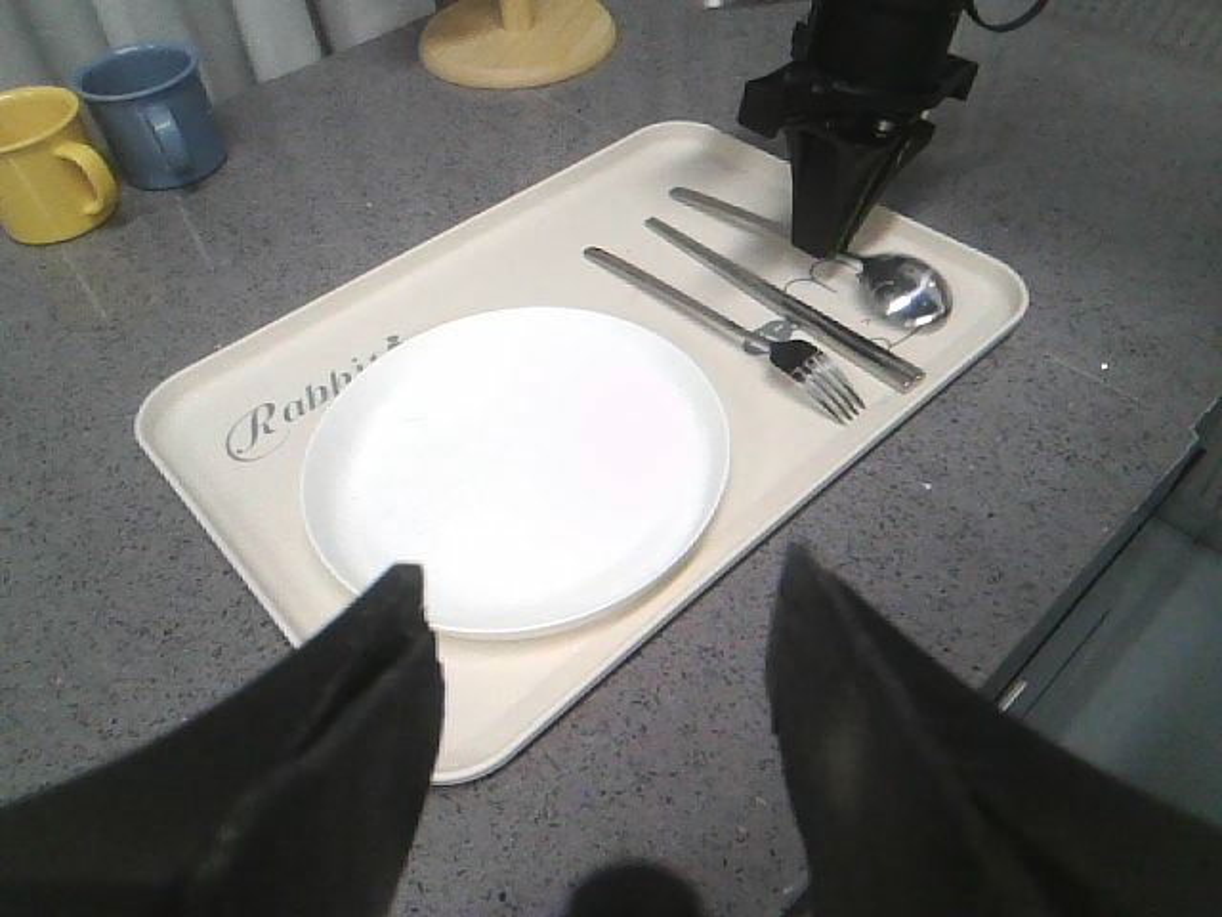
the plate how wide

0.180 meters

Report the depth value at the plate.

0.413 meters

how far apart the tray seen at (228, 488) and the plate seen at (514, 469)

0.129 meters

